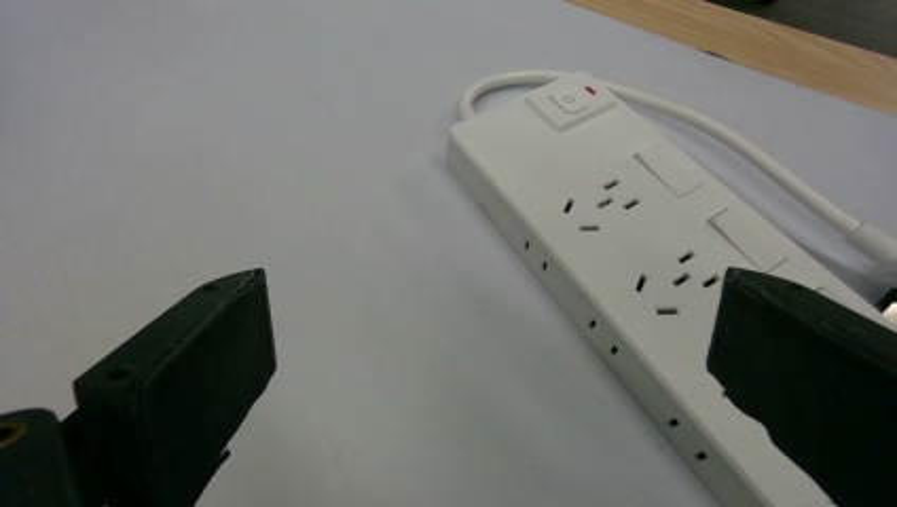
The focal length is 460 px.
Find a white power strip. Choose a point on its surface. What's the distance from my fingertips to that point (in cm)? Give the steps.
Where the fingertips would meet: pixel (484, 279), depth ≈ 11.2 cm
White power strip: pixel (627, 227), depth ≈ 19.0 cm
Forward = object depth − fingertip depth = 19.0 − 11.2 = 7.8 cm
Right of the fingertips ≈ 6.6 cm
Down from the fingertips ≈ -1.7 cm
Straight-line distance = √(forward² + right² + down²) = √(7.8² + 6.6² + (-1.7)²) = 10.4 cm
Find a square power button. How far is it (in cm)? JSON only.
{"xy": [568, 100], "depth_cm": 22.9}
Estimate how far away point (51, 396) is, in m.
0.185
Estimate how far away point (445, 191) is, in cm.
23.6
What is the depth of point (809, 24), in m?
1.450
